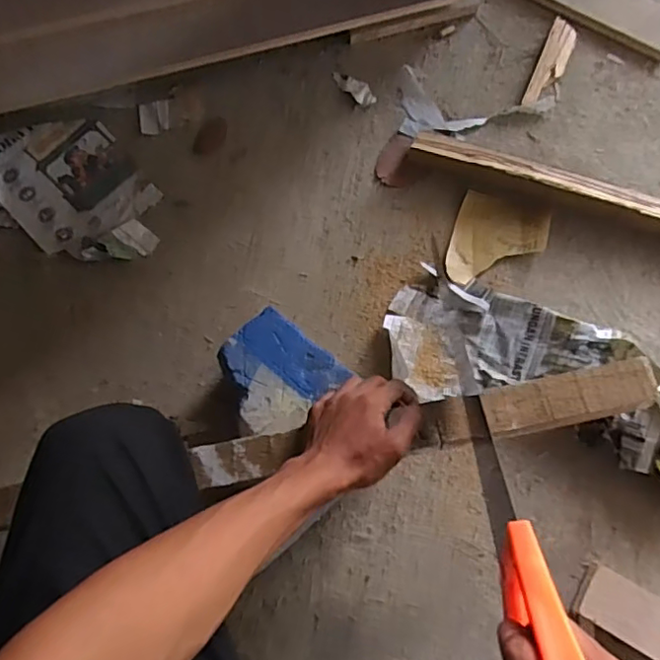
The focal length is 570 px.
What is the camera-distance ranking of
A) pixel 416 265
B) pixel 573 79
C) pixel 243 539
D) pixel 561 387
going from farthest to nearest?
pixel 573 79
pixel 416 265
pixel 561 387
pixel 243 539

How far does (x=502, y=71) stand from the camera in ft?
2.675

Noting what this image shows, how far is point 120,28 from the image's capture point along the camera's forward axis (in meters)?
0.771

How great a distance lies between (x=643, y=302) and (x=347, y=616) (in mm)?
516

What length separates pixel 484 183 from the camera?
74.8 centimetres

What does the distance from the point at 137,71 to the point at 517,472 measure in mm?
746

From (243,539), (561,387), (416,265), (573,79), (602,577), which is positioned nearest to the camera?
(243,539)

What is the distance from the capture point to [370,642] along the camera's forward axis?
61.7 cm

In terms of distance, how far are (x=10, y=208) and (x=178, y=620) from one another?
628mm

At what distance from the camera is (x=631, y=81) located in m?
0.805

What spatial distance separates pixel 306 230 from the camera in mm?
751

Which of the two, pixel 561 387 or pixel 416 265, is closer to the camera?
pixel 561 387

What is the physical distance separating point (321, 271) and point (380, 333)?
4.54 inches

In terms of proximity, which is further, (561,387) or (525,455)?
(525,455)

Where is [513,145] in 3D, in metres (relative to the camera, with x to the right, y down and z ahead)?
(0.254, -0.256, 0.786)

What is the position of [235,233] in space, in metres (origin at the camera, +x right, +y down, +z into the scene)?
(-0.125, -0.128, 0.746)

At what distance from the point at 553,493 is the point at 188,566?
1.491 ft

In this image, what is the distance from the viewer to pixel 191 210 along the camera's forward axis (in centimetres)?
75.9

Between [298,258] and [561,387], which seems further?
[298,258]

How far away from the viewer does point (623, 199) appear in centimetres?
71.8

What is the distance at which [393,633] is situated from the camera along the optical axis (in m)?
0.619

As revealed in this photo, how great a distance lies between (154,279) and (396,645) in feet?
1.666

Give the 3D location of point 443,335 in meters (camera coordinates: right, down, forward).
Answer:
(0.139, 0.007, 0.704)
